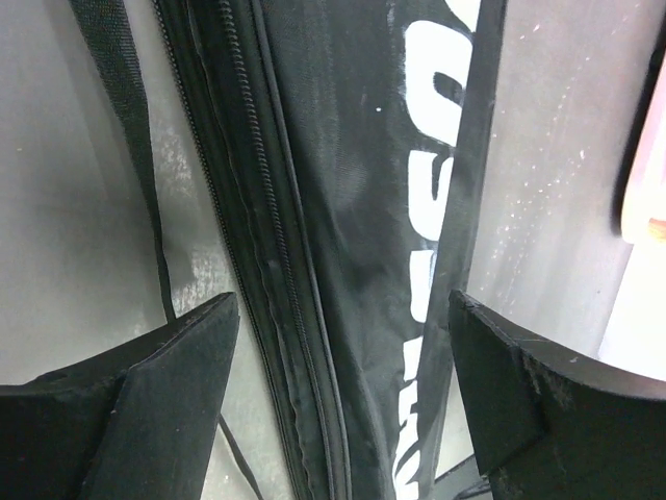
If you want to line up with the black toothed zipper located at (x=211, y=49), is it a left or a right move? left
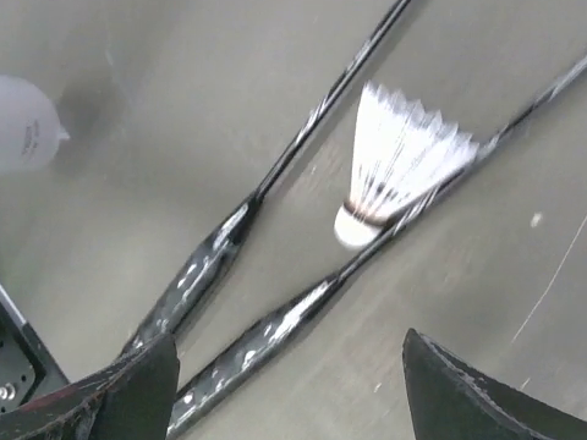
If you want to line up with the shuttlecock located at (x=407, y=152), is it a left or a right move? right
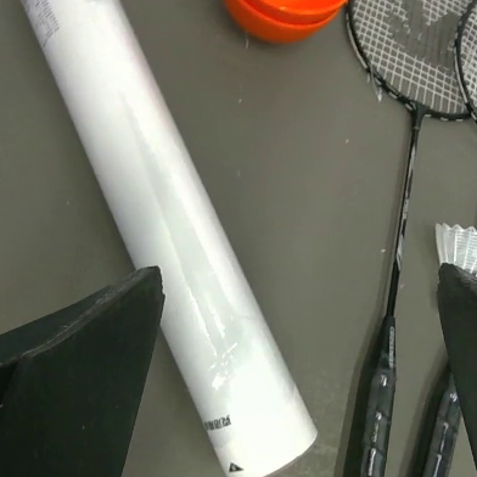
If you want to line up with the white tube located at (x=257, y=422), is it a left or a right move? left
